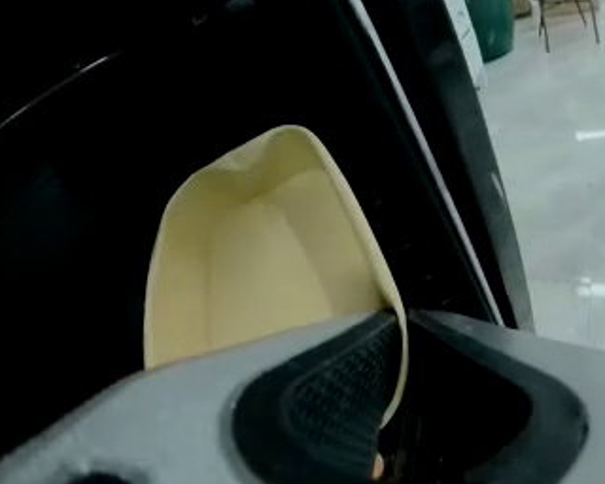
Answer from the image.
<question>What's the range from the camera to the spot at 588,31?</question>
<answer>104.4 cm</answer>
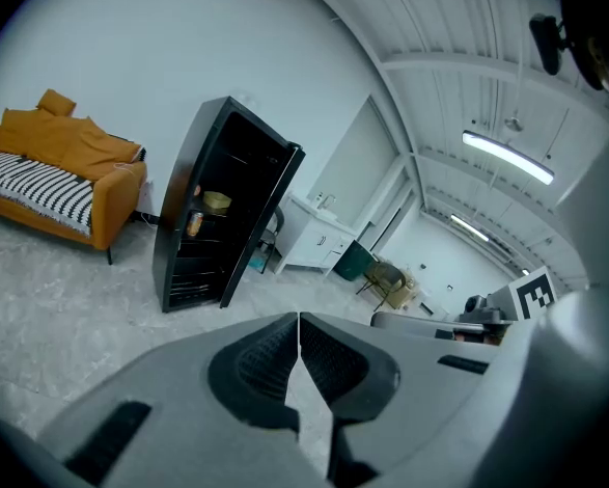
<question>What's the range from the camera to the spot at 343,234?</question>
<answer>195.4 cm</answer>
